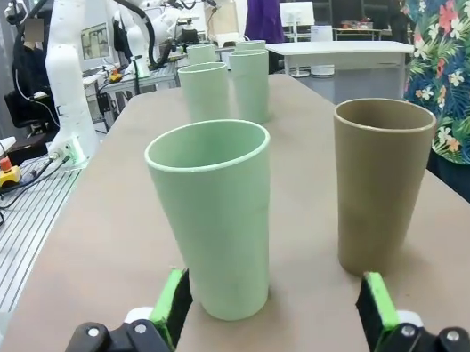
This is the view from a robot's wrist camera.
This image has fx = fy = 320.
1. How wide is the green cup seen at (214, 213) from the gripper's point of view?
A. 73 mm
B. 40 mm
A
2. Depth comparison between the green cup seen at (214, 213) and the brown cup seen at (383, 182): which is farther?
A. the green cup
B. the brown cup
B
3. How far do you reckon the green cup seen at (214, 213) is from the brown cup seen at (383, 182)?
A. 60 mm
B. 133 mm
C. 640 mm
D. 291 mm
B
